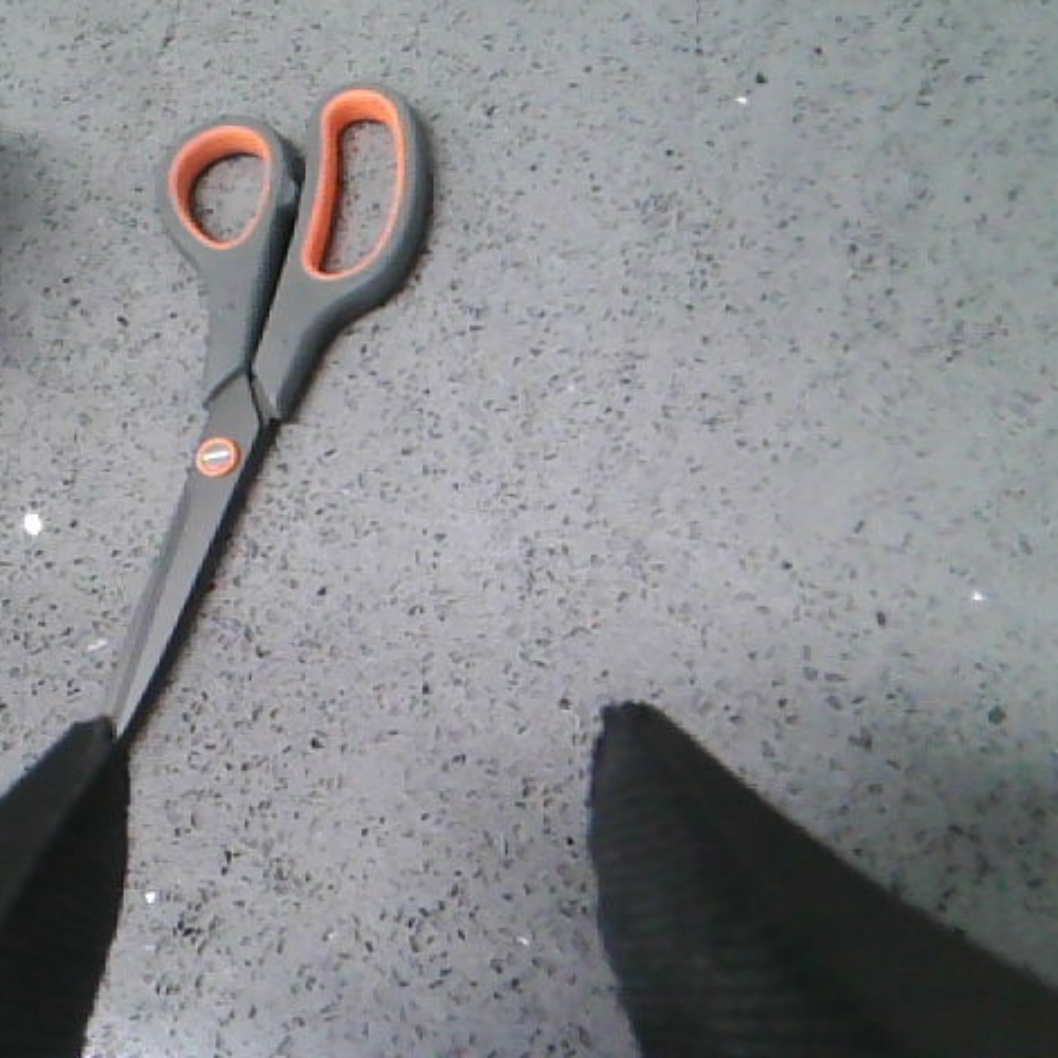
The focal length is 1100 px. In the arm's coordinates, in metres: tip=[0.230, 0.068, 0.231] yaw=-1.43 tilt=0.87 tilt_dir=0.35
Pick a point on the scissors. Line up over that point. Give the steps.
Scissors: pixel (279, 306)
Going straight down, the gripper lands at: (526, 925)
Error right in the picture ≈ -0.047 m
Error up in the picture ≈ 0.150 m
Picture right, in the arm's axes = (cos(yaw), sin(yaw)) = (cos(-1.43), sin(-1.43)) = (0.140, -0.990)
Picture up, in the arm's axes = (-sin(yaw), cos(yaw)) = (0.990, 0.140)
Move = error right · picture right + error up · picture up = -0.047 · (0.140, -0.990) + 0.150 · (0.990, 0.140) = (0.142, 0.068) m
Goal = tip + move = (0.230, 0.068) + (0.142, 0.068) = (0.372, 0.136) m
Length of the move = √(0.142² + 0.068²) = 0.157 m
Lined up before the move (within 0.02 m)? 0.157 ≥ 0.02, so no
